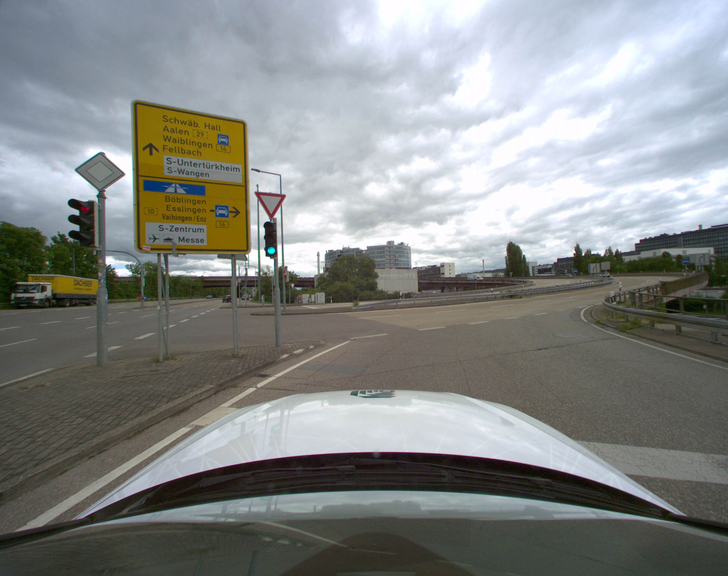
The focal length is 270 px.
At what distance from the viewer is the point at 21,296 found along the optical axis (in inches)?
1213

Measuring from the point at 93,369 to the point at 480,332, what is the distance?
409 inches

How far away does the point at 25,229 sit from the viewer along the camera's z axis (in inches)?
1379

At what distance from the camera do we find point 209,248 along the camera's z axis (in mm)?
6308

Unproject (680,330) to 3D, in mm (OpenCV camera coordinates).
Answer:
(9396, 1325, 8227)

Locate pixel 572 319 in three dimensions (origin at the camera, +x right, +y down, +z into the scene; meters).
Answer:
(9.80, 1.56, 13.13)

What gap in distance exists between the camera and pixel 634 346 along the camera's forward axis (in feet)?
23.0

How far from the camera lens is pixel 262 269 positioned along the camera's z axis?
57332 mm

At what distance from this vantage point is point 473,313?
56.9 ft

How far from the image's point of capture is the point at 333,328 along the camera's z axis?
11925 mm

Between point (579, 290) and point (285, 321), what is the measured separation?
4055 centimetres

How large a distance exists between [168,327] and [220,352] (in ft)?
29.1

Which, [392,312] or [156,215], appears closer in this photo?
[156,215]

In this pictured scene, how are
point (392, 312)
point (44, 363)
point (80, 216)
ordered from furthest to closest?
point (392, 312) → point (44, 363) → point (80, 216)

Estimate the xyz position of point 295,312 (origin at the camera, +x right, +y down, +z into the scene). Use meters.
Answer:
(-5.21, 1.87, 19.44)

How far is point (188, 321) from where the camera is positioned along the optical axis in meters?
15.9

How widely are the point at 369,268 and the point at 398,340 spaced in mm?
71144

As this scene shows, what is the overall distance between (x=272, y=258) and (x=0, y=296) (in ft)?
152

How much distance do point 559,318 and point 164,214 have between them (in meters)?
16.0

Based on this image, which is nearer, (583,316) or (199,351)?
(199,351)

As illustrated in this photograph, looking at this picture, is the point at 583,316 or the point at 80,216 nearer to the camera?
the point at 80,216

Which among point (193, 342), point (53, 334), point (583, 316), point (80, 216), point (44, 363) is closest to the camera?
point (80, 216)

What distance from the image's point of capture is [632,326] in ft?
32.0
